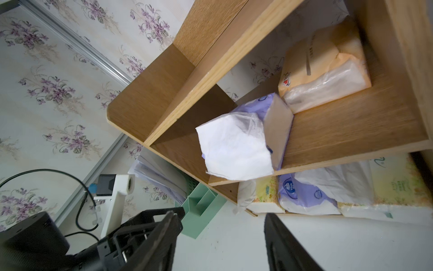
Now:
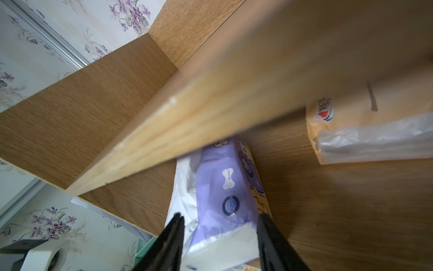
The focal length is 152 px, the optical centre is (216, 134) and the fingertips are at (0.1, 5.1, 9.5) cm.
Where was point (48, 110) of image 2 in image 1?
[129, 100]
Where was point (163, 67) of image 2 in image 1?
[185, 67]
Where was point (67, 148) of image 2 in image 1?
[141, 120]
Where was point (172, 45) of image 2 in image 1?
[190, 49]
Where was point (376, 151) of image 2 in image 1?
[313, 98]
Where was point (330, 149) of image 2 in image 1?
[291, 101]
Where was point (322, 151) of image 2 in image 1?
[287, 104]
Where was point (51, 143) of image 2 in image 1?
[133, 117]
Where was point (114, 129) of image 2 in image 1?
[161, 109]
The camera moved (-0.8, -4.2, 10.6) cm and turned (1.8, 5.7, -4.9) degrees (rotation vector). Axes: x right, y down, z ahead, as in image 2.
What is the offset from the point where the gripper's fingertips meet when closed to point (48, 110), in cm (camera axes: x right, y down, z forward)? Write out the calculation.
Match in image 1: (129, 100)
Lens distortion: small
Without the rotation = (129, 100) rotated by (-1.8, -5.7, 4.9) degrees = (112, 95)
Shift in x = 112 - 48 = 64 px
Pixels from centre = 112 - 216 = -104 px
Depth = (focal length * move right - pixels from centre * move ahead) / shift = (152 * (-0.8) - (-104) * 10.6) / 64 = (-121.6 - (-1102.4)) / 64 = 980.8 / 64 = 15.3 cm
Right of the camera: about -17.0 cm
Down from the camera: about -2.2 cm
Offset = (right, down, depth) - fingertips = (-17.0, -2.2, 15.3) - (0.1, 5.1, 9.5) = (-17.1, -7.3, 5.8) cm
Between the fingers? no
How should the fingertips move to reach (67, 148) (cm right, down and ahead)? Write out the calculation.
Match in image 1: (141, 120)
Lens distortion: small
Without the rotation = (141, 120) rotated by (-1.8, -5.7, 4.9) degrees = (123, 117)
Shift in x = 123 - 67 = 56 px
Pixels from centre = 123 - 216 = -93 px
Depth = (focal length * move right - pixels from centre * move ahead) / shift = (152 * (-0.8) - (-93) * 10.6) / 56 = (-121.6 - (-985.8)) / 56 = 864.2 / 56 = 15.4 cm
Right of the camera = (x - centre x) * depth / focal length = (67 - 216) * 15.4 / 152 = -15.1 cm
Down from the camera = (y - centre y) * depth / focal length = (148 - 134) * 15.4 / 152 = 1.4 cm
Offset = (right, down, depth) - fingertips = (-15.1, 1.4, 15.4) - (0.1, 5.1, 9.5) = (-15.2, -3.7, 5.9) cm
Between the fingers? no
